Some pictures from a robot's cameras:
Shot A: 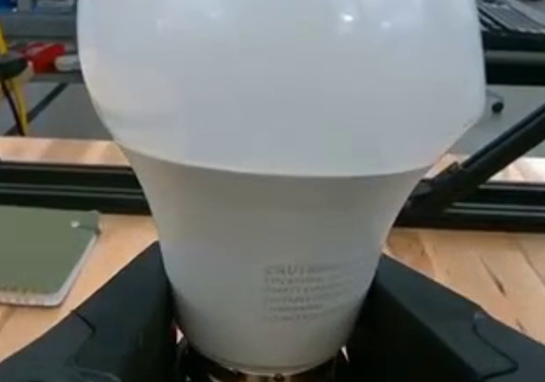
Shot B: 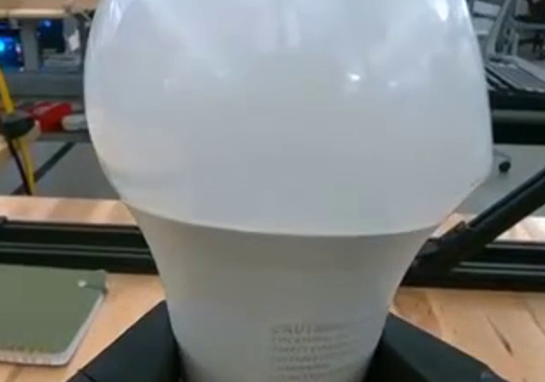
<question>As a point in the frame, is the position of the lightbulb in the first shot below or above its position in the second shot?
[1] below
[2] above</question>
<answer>2</answer>
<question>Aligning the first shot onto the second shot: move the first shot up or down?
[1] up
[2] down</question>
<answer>2</answer>
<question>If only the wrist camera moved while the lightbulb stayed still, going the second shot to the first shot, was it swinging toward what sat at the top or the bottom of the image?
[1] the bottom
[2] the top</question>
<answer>1</answer>
